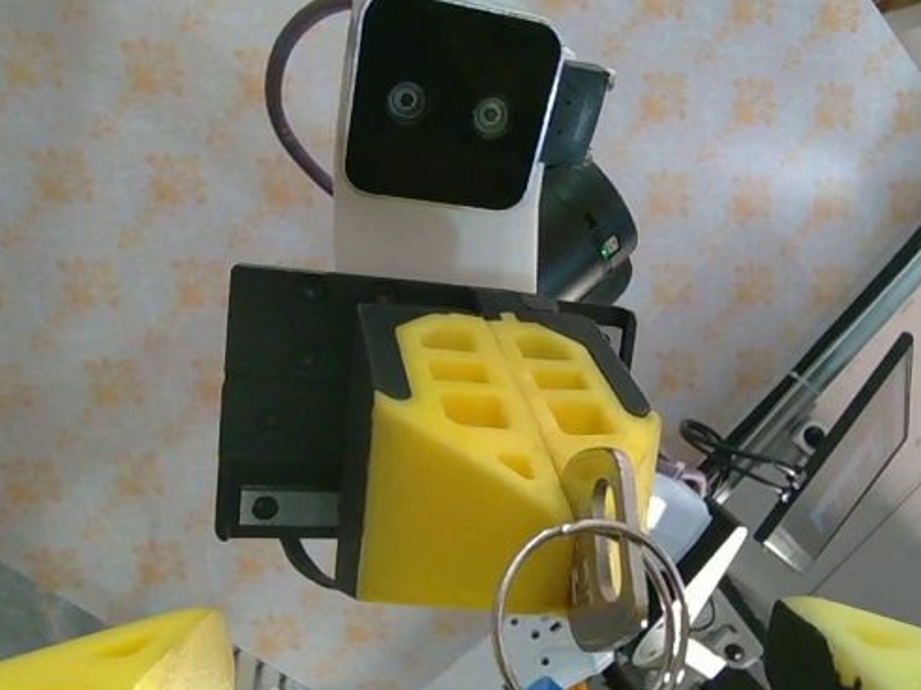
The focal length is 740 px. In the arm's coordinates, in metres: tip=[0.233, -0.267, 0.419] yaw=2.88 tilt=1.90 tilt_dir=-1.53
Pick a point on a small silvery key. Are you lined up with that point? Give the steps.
Small silvery key: pixel (591, 531)
Going straight down, the gripper lands at: (504, 636)
Error right in the image ≈ 0.000 m
Error up in the image ≈ 0.004 m
Image right, in the arm's axes = (cos(yaw), sin(yaw)) = (cos(2.88), sin(2.88)) = (-0.966, 0.259)
Image up, in the arm's axes = (-sin(yaw), cos(yaw)) = (-0.259, -0.966)
Move = error right × image right + error up × image up = 0.000 × (-0.966, 0.259) + 0.004 × (-0.259, -0.966) = (-0.001, -0.004) m
Target = tip + move = (0.233, -0.267) + (-0.001, -0.004) = (0.232, -0.271) m
Length of the move = √((-0.001)² + (-0.004)²) = 0.004 m
Lined up (within 0.02 m)? 0.004 < 0.02, so yes
